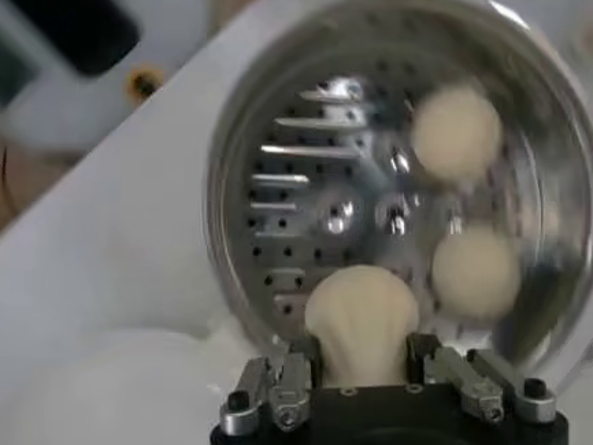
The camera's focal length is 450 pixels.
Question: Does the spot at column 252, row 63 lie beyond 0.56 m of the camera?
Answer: no

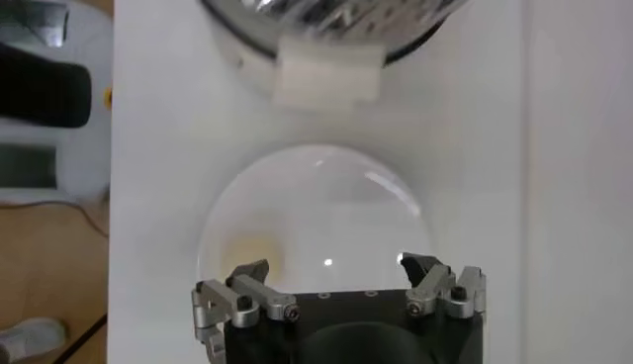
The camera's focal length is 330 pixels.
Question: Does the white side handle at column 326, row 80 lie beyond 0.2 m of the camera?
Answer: yes

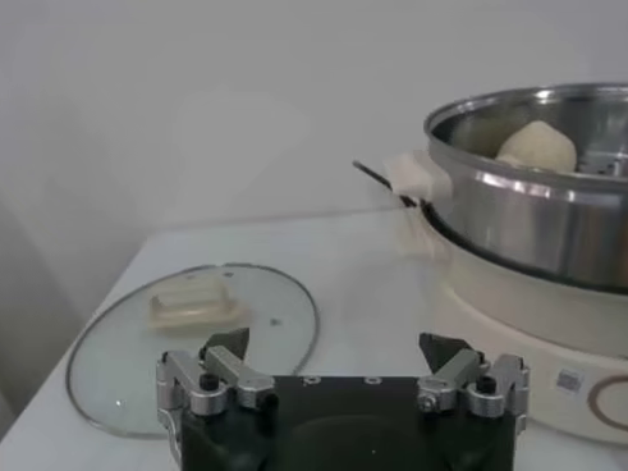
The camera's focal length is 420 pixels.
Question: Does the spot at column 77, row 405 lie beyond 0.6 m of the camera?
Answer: no

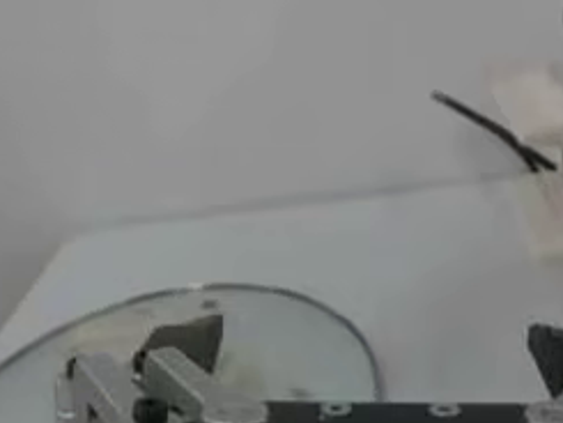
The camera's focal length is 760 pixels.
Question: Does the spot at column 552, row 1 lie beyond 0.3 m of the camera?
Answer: yes

